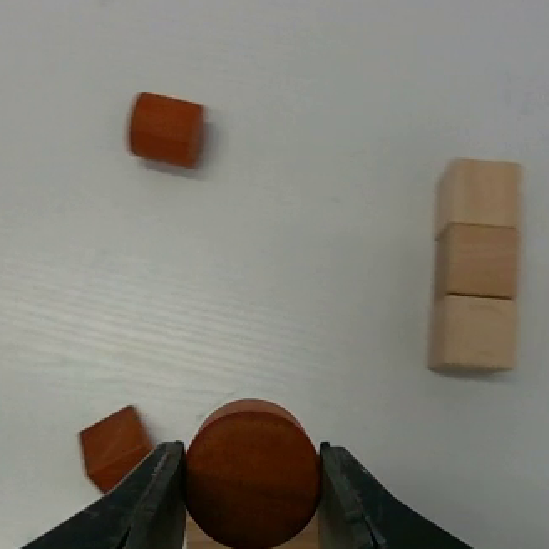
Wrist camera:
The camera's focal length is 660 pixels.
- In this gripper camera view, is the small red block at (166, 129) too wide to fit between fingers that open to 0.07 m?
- Nope
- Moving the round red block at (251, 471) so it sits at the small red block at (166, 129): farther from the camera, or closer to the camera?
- Farther
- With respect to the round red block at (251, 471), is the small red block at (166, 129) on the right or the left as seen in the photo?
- Left
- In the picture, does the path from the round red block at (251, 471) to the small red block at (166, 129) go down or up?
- Up
